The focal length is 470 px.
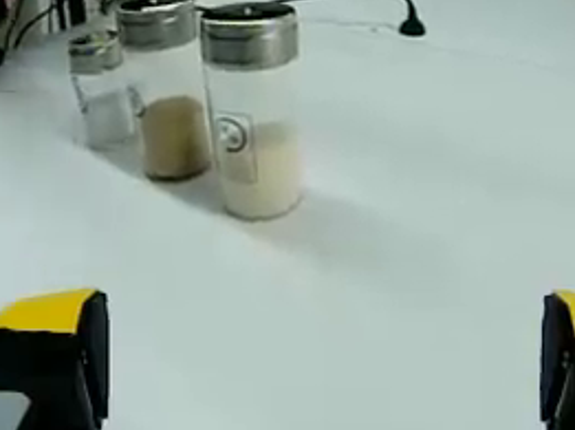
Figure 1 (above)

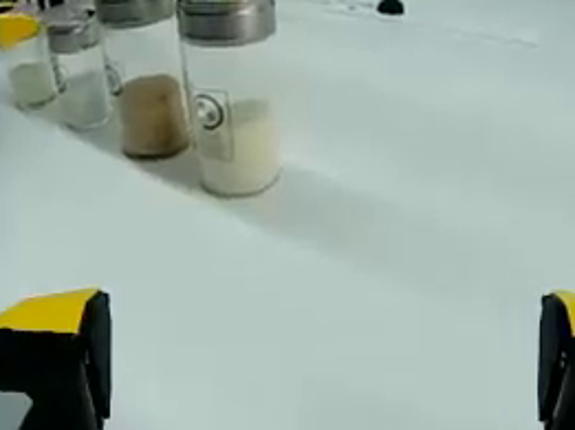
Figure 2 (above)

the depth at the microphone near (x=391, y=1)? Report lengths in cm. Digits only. 56.3
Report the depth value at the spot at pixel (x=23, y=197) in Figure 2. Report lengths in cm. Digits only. 29.0
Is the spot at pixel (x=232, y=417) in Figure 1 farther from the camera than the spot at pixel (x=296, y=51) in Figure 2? No.
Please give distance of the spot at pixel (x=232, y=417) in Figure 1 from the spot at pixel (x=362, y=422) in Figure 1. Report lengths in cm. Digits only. 5.4
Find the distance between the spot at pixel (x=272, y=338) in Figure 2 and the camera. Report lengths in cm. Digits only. 21.3
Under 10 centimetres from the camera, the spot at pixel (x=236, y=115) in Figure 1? No.
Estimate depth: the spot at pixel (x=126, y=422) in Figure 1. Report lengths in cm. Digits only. 18.4
